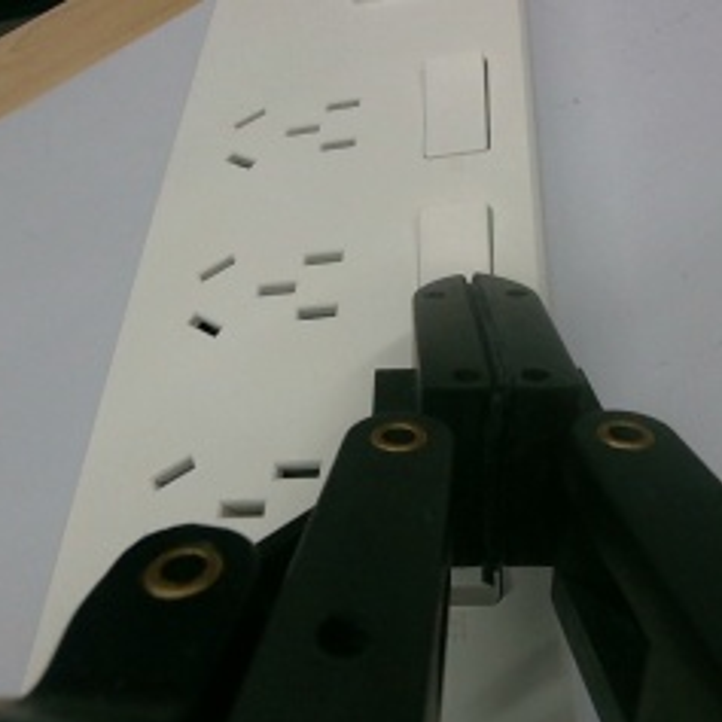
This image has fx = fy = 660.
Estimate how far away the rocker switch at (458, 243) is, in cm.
13.2
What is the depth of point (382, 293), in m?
0.127
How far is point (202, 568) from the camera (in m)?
0.063
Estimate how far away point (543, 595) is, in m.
0.084
